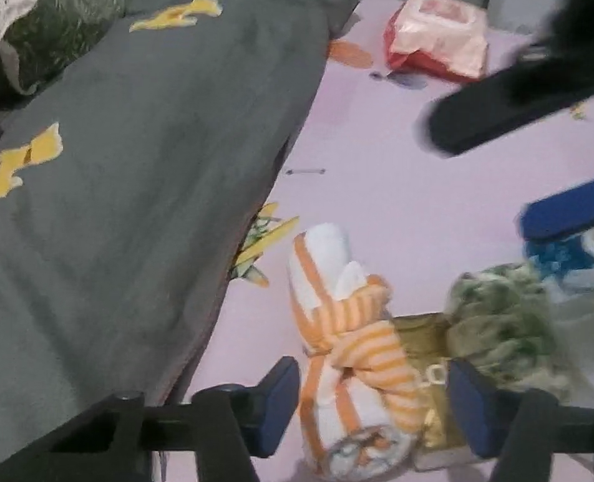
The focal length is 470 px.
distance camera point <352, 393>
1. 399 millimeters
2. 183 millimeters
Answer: 2. 183 millimeters
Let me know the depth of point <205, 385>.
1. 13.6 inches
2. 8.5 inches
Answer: 2. 8.5 inches
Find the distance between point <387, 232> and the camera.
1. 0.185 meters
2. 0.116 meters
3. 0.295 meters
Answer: 3. 0.295 meters
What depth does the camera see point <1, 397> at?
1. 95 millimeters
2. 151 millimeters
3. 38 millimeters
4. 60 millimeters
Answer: 2. 151 millimeters
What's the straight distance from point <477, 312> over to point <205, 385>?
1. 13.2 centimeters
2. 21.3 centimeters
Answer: 1. 13.2 centimeters
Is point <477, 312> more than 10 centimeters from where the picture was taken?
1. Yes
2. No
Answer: 1. Yes
